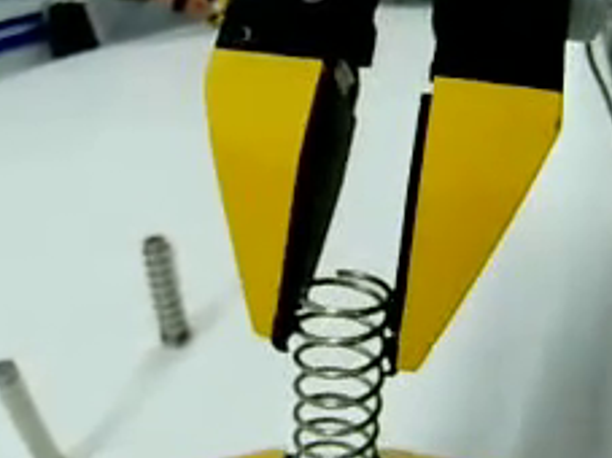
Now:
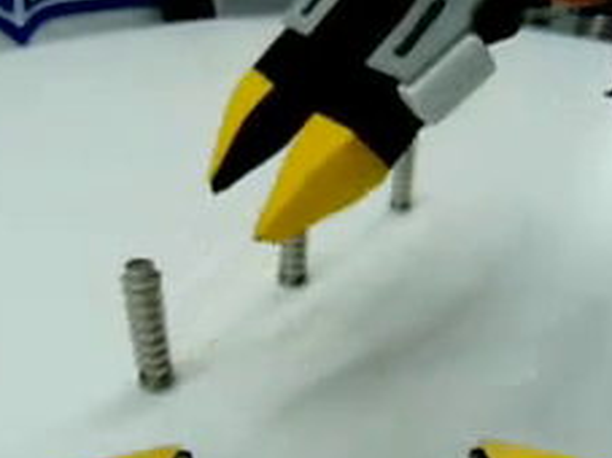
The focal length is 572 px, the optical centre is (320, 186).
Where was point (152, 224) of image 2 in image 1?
[43, 293]
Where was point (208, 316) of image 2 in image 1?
[94, 396]
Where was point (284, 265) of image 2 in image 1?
[164, 326]
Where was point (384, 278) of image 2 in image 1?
hidden
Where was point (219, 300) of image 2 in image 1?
[110, 369]
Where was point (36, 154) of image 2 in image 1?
out of view
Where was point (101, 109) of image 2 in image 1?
out of view
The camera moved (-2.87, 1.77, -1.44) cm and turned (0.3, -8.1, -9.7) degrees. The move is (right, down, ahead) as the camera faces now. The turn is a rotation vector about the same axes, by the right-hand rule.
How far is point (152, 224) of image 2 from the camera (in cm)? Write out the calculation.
In image 1: (43, 293)
Lens distortion: too large to triangulate
Estimated depth ≈ 35.8 cm
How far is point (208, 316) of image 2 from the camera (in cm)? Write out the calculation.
In image 1: (94, 396)
Lens distortion: too large to triangulate
Estimated depth ≈ 27.2 cm
